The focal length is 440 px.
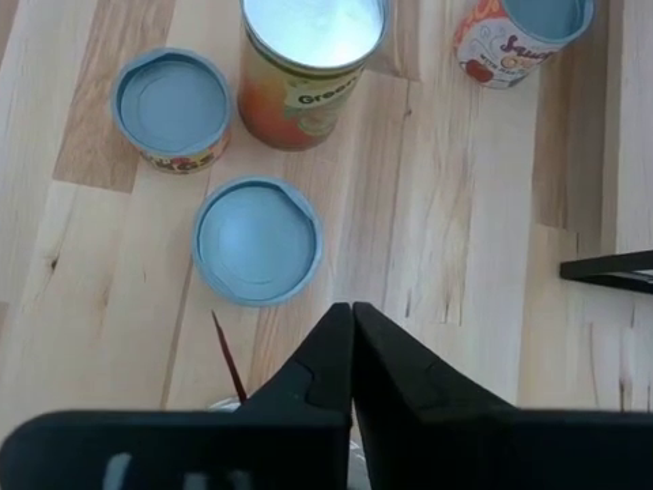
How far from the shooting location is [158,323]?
0.257 m

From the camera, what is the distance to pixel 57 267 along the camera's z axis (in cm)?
25.0

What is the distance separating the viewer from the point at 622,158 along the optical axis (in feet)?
0.936

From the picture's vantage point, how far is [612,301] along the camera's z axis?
321 millimetres

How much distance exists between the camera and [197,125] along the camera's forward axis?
0.250m

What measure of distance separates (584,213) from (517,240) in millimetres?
59

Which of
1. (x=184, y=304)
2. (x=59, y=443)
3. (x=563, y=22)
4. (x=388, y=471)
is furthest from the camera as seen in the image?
(x=563, y=22)

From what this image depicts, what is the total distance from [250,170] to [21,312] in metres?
0.156

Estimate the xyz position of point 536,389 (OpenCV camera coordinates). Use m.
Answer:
(0.139, 0.096, 0.299)

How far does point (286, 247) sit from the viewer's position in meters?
0.228

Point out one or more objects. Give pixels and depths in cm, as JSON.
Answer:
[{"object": "pale-blue lid", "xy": [256, 241], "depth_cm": 22.6}, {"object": "orange-labelled can", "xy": [517, 34], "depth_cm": 27.4}, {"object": "taller orange can", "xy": [313, 61], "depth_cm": 19.4}]

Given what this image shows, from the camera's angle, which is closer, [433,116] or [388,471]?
[388,471]

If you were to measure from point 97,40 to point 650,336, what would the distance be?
426 mm

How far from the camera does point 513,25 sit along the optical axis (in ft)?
0.891

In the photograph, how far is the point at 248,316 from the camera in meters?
0.268

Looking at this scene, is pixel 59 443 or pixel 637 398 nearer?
pixel 59 443

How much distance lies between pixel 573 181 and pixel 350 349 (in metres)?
0.311

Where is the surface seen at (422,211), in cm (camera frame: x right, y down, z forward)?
(6.4, -2.2, 30.2)
